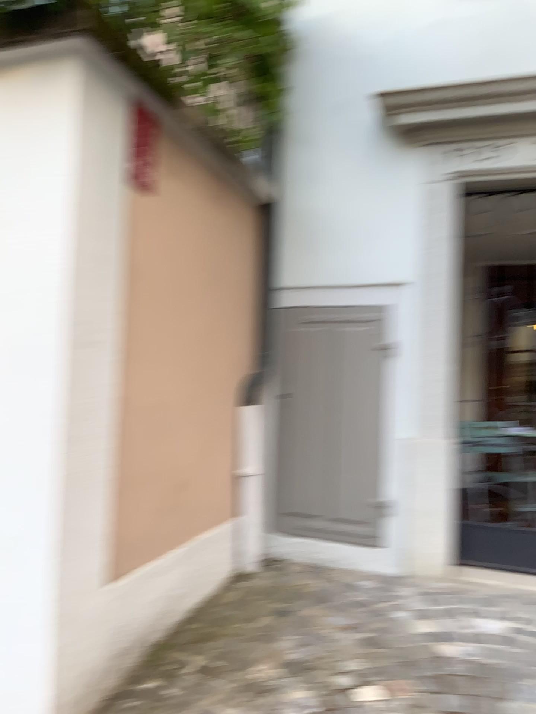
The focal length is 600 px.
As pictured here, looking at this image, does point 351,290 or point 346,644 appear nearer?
point 346,644

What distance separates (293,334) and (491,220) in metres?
1.63

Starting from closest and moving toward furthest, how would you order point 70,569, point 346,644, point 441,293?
point 70,569 → point 346,644 → point 441,293

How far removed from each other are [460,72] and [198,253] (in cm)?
178

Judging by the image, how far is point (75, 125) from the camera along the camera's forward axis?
1830 millimetres

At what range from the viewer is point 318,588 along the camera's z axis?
9.22 ft

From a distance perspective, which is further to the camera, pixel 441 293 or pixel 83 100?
pixel 441 293

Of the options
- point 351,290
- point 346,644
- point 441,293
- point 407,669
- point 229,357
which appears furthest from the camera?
point 351,290

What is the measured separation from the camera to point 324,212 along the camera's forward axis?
3357 mm

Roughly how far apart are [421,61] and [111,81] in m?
1.99

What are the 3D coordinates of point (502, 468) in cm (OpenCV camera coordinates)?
(120, 61, 305)

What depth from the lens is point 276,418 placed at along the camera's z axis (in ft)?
10.9

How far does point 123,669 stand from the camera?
1956 millimetres

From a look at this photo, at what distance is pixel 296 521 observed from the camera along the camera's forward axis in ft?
10.8

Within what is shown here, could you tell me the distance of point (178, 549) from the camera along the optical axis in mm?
2312

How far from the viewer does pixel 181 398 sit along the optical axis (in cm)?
232

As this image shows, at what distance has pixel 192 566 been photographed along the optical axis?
243 cm

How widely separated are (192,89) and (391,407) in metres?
1.83

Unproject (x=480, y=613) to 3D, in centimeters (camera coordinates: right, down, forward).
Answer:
(91, 112, 253)

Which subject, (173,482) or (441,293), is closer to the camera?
(173,482)

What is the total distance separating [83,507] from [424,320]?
6.49ft

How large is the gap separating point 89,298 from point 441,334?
1873mm

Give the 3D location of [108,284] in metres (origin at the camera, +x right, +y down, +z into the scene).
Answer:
(-0.48, -0.20, 1.83)
